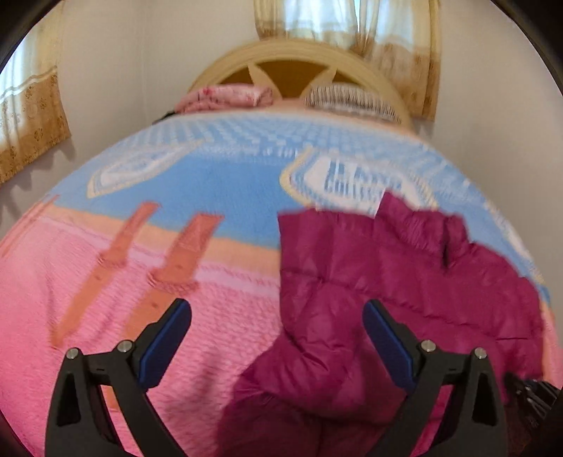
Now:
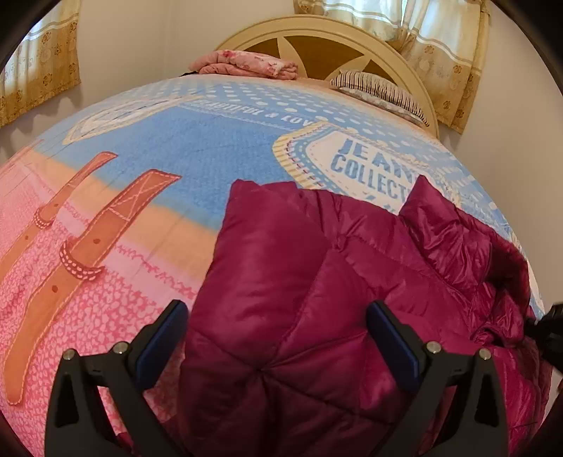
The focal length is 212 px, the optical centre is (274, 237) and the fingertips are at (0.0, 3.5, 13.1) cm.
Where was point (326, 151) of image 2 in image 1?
[318, 177]
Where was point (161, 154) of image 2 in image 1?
[198, 200]
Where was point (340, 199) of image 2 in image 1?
[335, 214]
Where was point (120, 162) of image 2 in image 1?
[167, 210]
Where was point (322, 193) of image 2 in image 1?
[326, 213]
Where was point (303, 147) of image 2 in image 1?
[301, 178]
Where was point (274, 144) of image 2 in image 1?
[280, 180]
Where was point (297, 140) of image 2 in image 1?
[295, 173]
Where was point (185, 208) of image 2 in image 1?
[239, 236]
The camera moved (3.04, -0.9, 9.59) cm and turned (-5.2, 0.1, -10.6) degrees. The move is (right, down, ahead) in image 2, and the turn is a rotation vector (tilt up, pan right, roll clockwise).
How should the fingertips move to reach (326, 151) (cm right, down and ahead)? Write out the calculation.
Match in image 1: (318, 177)
Lens distortion: too large to triangulate
Depth: about 27.7 cm
Right of the camera: about 7.5 cm
Down from the camera: about -12.3 cm
From the fingertips = (right, down, depth) - fingertips = (7.5, -12.3, 27.7) - (0.0, 3.5, 13.1) = (7.5, -15.8, 14.6) cm
Would the fingertips close on that exact spot? no
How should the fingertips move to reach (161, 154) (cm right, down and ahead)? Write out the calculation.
Match in image 1: (198, 200)
Lens distortion: too large to triangulate
Depth: about 20.8 cm
Right of the camera: about -13.2 cm
Down from the camera: about -9.7 cm
From the fingertips = (right, down, depth) - fingertips = (-13.2, -9.7, 20.8) - (0.0, 3.5, 13.1) = (-13.2, -13.2, 7.7) cm
Would the fingertips close on that exact spot? no
